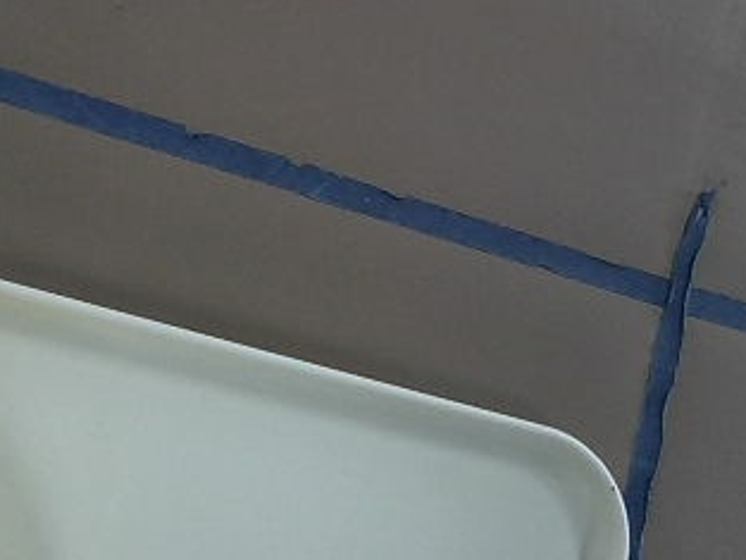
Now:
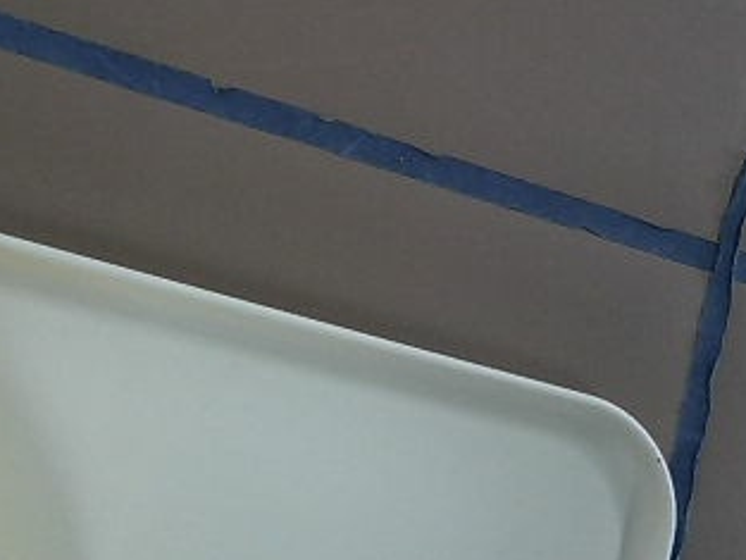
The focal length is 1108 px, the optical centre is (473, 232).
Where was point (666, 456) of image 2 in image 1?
[620, 484]
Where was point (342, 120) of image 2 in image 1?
[310, 163]
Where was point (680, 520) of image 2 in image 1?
[634, 545]
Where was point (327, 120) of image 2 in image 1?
[296, 164]
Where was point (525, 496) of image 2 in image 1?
[485, 524]
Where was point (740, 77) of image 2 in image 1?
[691, 121]
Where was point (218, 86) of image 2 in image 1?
[191, 132]
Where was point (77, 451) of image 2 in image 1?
[53, 482]
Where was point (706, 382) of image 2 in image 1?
[659, 413]
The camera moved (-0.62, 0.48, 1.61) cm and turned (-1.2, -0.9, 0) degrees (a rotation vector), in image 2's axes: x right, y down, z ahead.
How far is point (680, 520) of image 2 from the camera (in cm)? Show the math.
In image 1: (634, 545)
Lens distortion: small
Corrected for the turn = (634, 545) rotated by (1.2, 0.9, 0) degrees = (651, 521)
Shift in x = 651 − 680 = -29 px
Pixels from centre = 651 − 473 = 178 px
Depth = (focal length × move right − pixels from centre × move ahead) / shift = (1108 × (-0.62) − 178 × 1.61) / (-29) = (-686.96 − 286.58) / (-29) = -973.54 / (-29) = 33.6 cm
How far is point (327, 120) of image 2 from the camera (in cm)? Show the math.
In image 1: (296, 164)
Lens distortion: small
Corrected for the turn = (296, 164) rotated by (1.2, 0.9, 0) degrees = (314, 141)
Shift in y = 141 − 120 = 21 px
Pixels from centre = 141 − 232 = -91 px
Depth = (focal length × move down − pixels from centre × move ahead) / shift = (1108 × 0.48 − (-91) × 1.61) / 21 = (531.84 − (-146.51)) / 21 = 678.35 / 21 = 32.3 cm
